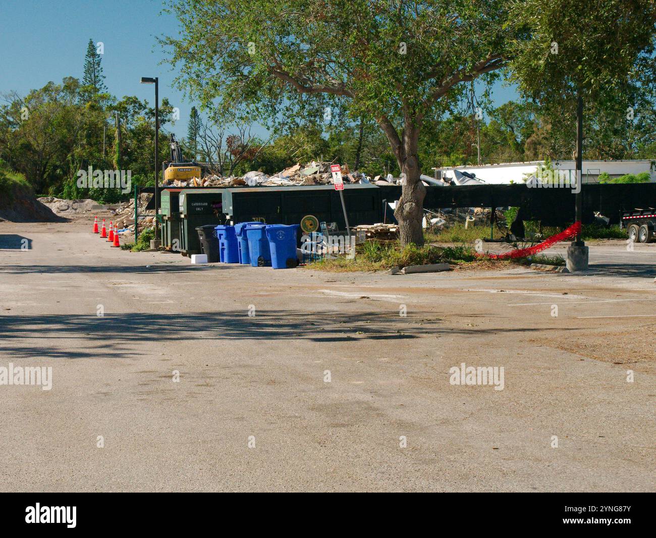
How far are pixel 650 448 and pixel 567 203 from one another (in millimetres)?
30344

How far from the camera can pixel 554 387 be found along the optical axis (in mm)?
7500

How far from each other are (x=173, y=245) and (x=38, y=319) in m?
18.6

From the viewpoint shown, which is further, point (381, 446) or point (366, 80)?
point (366, 80)

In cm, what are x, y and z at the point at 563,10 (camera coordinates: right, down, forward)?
(406, -444, 1262)

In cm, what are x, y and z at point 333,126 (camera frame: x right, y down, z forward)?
(17, -461, 2383)

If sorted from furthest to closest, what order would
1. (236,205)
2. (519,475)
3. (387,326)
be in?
(236,205), (387,326), (519,475)

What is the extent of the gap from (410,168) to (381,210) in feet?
32.8

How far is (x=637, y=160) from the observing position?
63562 mm

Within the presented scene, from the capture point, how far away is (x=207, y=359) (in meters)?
9.10

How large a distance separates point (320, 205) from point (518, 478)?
25062 millimetres

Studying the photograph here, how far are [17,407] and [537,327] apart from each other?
7459 mm

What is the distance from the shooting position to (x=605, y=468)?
5.12 m

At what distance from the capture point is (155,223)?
33125mm

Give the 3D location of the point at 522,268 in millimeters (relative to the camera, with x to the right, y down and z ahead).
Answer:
(5524, -22, 20891)

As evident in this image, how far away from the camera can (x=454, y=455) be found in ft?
17.8

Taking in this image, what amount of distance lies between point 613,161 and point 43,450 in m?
62.6

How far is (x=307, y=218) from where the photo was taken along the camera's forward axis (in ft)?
94.9

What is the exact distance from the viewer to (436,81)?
2027cm

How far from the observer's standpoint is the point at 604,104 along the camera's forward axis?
61.1ft

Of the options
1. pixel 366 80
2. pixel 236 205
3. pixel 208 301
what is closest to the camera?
pixel 208 301

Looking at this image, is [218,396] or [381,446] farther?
[218,396]

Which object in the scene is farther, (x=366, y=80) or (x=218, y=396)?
(x=366, y=80)
